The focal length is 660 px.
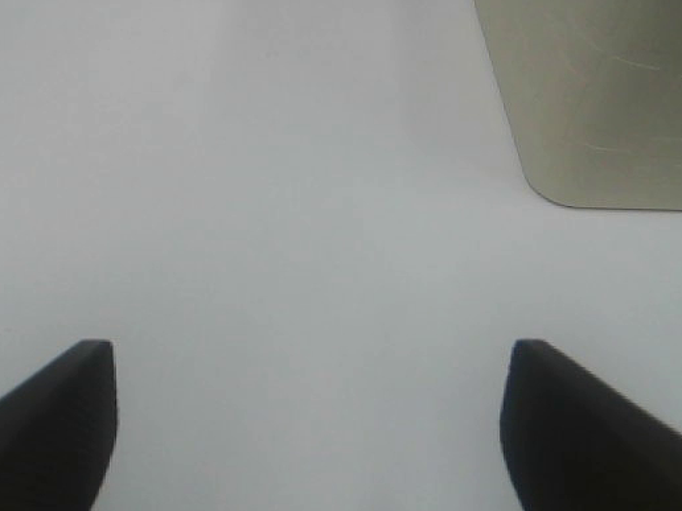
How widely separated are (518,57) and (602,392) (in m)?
0.439

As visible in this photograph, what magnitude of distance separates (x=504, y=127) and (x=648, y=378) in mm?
214

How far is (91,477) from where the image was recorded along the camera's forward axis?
0.108 m

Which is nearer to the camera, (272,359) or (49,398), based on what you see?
(49,398)

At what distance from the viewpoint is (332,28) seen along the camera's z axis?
22.68 inches

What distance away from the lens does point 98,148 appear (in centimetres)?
46.6

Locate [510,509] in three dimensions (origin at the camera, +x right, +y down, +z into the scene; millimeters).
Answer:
(84, 125, 343)

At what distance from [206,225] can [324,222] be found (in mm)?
78

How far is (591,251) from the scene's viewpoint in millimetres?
445

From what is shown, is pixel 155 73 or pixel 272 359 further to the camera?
pixel 155 73

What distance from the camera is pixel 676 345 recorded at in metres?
0.408

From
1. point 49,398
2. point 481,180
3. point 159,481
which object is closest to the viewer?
point 49,398

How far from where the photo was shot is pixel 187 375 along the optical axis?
1.212ft

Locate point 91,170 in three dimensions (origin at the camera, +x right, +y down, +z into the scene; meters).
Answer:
(-0.174, -0.059, 0.453)

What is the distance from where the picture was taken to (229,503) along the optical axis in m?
0.333

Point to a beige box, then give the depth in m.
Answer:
[602,82], 0.385 m

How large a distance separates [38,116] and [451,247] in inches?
12.42

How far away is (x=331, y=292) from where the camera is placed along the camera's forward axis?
0.409m
